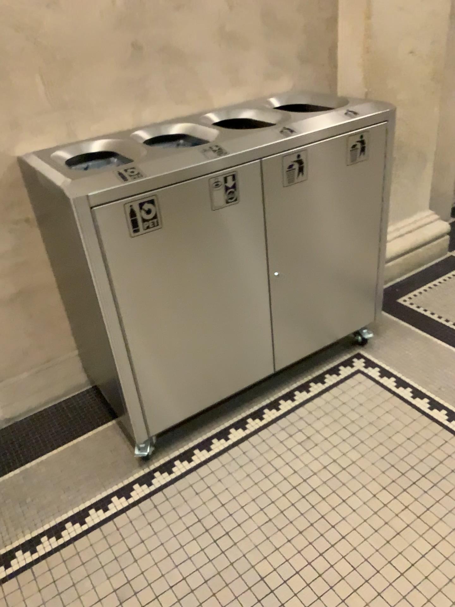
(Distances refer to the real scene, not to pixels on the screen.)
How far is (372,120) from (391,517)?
136cm

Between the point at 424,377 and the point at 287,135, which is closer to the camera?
the point at 287,135

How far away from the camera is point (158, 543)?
1.55 metres

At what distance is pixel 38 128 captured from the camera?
5.62 ft

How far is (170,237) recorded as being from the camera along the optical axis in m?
1.49

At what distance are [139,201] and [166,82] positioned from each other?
0.74 m

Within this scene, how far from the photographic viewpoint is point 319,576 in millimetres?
1415

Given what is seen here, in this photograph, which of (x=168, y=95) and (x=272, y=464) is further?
(x=168, y=95)

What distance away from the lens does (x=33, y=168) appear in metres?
1.49

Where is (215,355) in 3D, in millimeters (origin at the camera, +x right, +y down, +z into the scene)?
(-45, 188, 1776)

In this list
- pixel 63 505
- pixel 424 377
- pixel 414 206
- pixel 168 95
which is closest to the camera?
pixel 63 505

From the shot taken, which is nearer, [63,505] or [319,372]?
[63,505]

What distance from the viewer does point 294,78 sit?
7.25 ft

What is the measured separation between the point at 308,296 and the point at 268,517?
31.9 inches

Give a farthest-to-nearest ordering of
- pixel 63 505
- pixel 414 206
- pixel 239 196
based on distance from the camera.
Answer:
1. pixel 414 206
2. pixel 63 505
3. pixel 239 196

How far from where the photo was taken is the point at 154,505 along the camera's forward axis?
65.8 inches

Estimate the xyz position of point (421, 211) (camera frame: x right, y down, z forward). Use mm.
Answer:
(1043, -489, 2740)

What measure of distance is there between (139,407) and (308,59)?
163 cm

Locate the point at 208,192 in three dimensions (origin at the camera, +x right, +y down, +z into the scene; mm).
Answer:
(-59, -323, 1499)

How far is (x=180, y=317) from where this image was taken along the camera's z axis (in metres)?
1.63

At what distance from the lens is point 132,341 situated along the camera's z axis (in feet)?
5.14

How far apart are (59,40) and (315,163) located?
92 cm

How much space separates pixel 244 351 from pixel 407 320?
0.98 m
